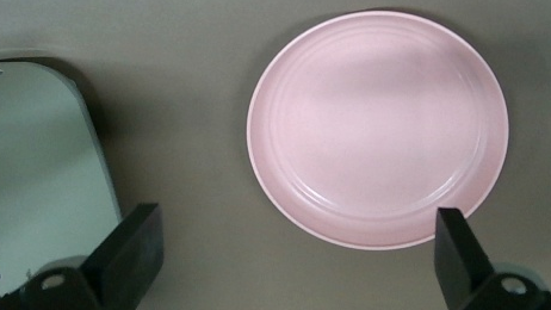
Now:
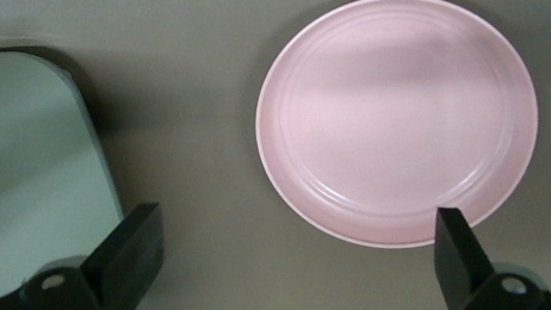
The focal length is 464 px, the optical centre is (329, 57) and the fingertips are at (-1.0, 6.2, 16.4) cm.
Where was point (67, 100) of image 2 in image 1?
[72, 107]
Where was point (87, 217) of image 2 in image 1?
[88, 218]
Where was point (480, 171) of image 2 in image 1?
[457, 177]
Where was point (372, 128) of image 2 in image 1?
[356, 135]
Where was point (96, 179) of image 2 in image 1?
[97, 182]
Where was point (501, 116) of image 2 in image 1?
[476, 125]
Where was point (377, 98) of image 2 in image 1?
[361, 106]
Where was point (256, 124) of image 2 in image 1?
[247, 131]
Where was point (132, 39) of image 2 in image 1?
[134, 51]
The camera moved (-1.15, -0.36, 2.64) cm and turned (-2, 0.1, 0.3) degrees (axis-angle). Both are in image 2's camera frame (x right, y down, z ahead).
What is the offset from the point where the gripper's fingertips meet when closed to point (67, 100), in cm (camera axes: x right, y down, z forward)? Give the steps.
Match in image 1: (72, 107)
Lens distortion: small
Corrected for the turn = (72, 107) rotated by (2, -0.1, -0.3) degrees = (72, 92)
Shift in y = 92 - 100 = -8 px, too small to triangulate
Depth by eye ≈ 32.5 cm
Right of the camera = (x - centre x) * depth / focal length = (67 - 329) * 32.5 / 464 = -18.4 cm
Down from the camera = (y - centre y) * depth / focal length = (100 - 57) * 32.5 / 464 = 3.0 cm
From the fingertips = (right, down, depth) - fingertips = (-18.4, 3.0, 32.5) - (-1.0, 6.2, 16.4) = (-17.4, -3.2, 16.1) cm
Between the fingers? no
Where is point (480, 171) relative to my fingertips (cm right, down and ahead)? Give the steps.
Match in image 1: (457, 177)
Lens distortion: small
Corrected for the turn = (457, 177) rotated by (2, -0.1, -0.3) degrees = (456, 159)
Shift in x = 456 - 480 = -24 px
Pixels from centre = 456 - 329 = 127 px
Depth = (focal length * move right - pixels from centre * move ahead) / shift = (464 * (-1.15) - 127 * 2.64) / (-24) = (-533.6 - 335.28) / (-24) = -868.88 / (-24) = 36.2 cm
Right of the camera = (x - centre x) * depth / focal length = (480 - 329) * 36.2 / 464 = 11.8 cm
Down from the camera = (y - centre y) * depth / focal length = (171 - 57) * 36.2 / 464 = 8.9 cm
From the fingertips = (right, down, depth) - fingertips = (11.8, 8.9, 36.2) - (-1.0, 6.2, 16.4) = (12.8, 2.7, 19.8) cm
Between the fingers? no
